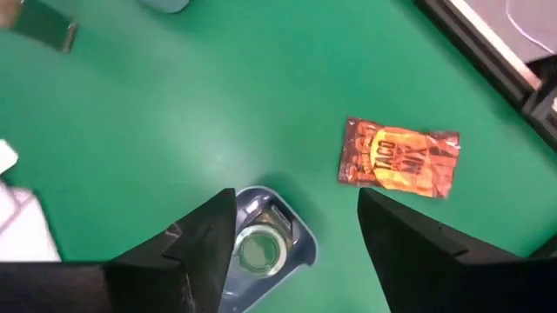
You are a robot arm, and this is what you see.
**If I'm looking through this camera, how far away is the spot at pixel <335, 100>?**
That's 0.333 metres.

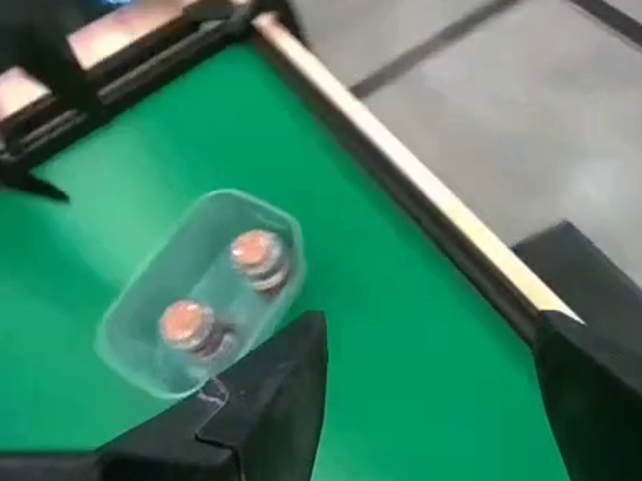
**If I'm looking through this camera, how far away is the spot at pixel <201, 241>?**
That's 0.464 metres.

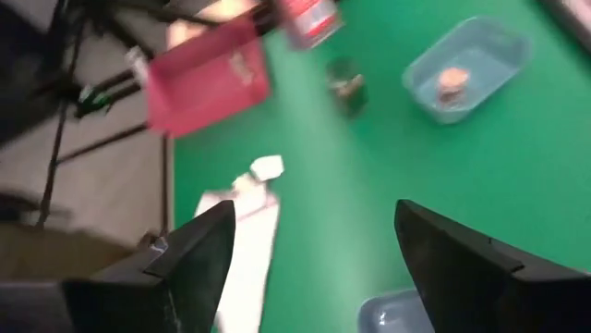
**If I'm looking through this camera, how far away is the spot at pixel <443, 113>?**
That's 0.428 metres.

